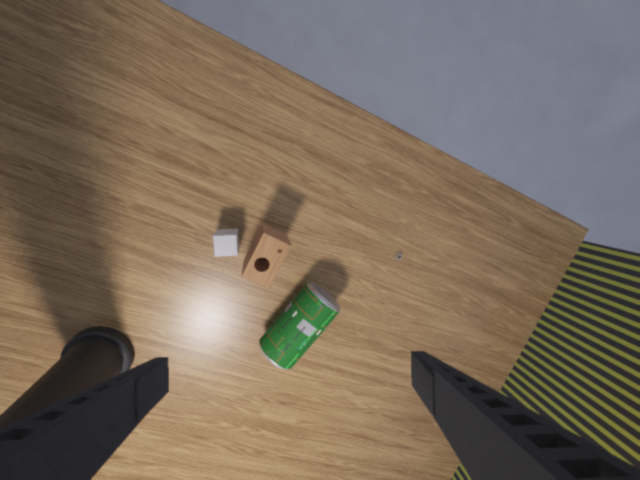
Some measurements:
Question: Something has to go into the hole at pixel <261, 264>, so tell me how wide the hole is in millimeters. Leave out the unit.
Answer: 20

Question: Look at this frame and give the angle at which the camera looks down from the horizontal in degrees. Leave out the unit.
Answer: 73

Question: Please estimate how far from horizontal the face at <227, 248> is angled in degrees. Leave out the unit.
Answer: 0

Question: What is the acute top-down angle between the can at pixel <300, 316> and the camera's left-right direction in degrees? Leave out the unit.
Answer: 49

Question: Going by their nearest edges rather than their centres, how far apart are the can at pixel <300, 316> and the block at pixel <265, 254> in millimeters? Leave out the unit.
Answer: 52

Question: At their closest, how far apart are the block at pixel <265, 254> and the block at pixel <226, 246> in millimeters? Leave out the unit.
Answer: 14

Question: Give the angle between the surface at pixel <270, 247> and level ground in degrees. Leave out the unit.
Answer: 0

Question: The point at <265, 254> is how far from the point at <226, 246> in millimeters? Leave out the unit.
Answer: 59

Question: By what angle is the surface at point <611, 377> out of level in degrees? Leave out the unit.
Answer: 90

